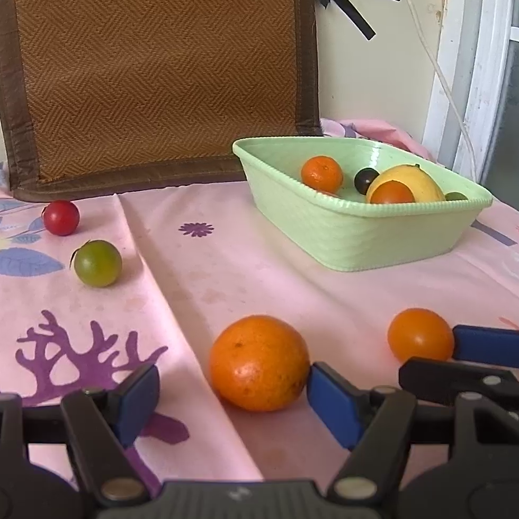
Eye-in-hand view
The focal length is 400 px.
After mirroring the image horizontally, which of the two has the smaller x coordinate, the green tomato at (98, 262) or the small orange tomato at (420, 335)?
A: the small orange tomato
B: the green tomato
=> A
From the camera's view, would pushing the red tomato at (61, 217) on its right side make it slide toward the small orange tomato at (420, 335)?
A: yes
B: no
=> B
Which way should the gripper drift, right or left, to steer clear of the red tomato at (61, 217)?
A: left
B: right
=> B
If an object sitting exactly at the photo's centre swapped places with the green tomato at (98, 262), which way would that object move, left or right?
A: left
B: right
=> A
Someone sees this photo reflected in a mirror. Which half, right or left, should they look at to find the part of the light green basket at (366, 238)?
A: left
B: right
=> A
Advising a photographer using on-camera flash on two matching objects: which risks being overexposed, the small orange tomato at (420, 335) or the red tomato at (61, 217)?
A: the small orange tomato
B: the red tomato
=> A
